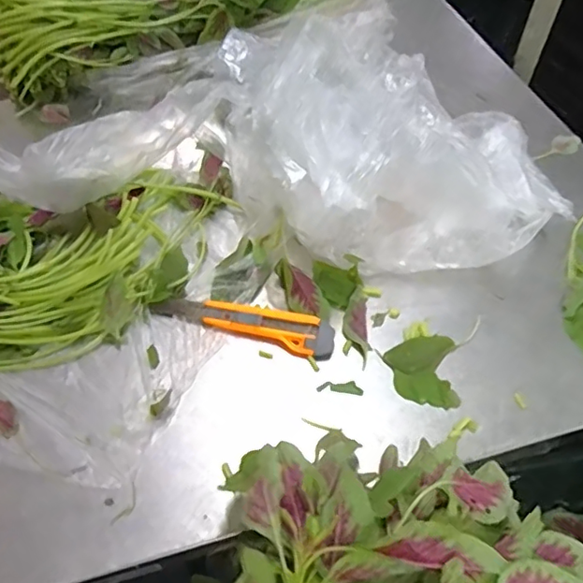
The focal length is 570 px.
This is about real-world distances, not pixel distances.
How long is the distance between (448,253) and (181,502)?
1.248 feet

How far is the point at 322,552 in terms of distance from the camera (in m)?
0.359

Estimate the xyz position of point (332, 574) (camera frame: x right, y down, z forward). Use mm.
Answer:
(25, 174, 345)

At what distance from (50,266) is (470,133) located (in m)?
0.495

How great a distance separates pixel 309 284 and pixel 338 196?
122mm

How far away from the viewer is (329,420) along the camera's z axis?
20.81 inches

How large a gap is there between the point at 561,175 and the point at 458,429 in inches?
15.10

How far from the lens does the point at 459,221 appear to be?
65.7 cm

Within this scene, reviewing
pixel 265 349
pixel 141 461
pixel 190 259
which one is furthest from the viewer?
pixel 190 259

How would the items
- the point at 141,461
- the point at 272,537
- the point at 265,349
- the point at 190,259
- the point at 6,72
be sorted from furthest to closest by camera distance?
1. the point at 6,72
2. the point at 190,259
3. the point at 265,349
4. the point at 141,461
5. the point at 272,537

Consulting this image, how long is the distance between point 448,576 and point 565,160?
1.937ft

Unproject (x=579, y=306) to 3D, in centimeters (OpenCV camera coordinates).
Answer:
(29.5, 1.6, 60.5)

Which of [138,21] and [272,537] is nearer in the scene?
[272,537]

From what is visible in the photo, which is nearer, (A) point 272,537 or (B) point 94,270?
(A) point 272,537

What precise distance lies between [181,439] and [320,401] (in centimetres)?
13.6

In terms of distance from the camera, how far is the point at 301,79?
60.6 centimetres

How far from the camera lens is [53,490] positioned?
482mm

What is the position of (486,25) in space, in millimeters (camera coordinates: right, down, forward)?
(623, -854, 1912)

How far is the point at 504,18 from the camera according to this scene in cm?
195.4

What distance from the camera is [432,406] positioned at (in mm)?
539

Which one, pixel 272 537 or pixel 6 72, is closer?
pixel 272 537

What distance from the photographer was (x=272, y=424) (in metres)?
0.525

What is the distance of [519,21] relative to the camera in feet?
6.762
